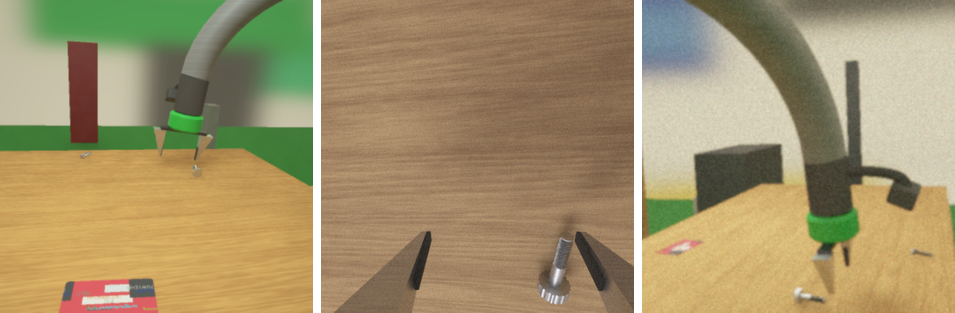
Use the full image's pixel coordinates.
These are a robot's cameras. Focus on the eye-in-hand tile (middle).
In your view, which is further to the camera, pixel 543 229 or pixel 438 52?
pixel 543 229

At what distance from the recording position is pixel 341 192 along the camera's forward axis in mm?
161

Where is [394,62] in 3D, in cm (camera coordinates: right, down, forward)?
(-4.2, -4.7, 12.8)

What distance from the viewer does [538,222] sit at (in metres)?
0.149

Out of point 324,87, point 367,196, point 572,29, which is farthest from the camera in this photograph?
point 367,196

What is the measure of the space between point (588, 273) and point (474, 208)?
82 mm

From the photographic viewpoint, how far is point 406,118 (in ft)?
0.451

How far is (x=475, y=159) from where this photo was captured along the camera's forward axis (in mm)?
140

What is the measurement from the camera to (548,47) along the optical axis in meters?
0.116

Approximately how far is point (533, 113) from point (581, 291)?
0.121 metres

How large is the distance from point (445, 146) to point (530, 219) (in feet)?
0.216

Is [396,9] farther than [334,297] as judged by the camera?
No

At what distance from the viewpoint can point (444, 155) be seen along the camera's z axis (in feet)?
0.467

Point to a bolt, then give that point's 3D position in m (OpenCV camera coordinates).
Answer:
(554,281), at (0.044, 0.072, 0.146)

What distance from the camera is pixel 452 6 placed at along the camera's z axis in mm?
116

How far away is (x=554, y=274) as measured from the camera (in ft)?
0.476

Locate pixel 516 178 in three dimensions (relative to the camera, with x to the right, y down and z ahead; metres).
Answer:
(0.022, 0.012, 0.141)

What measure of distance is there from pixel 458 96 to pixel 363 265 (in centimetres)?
14.0
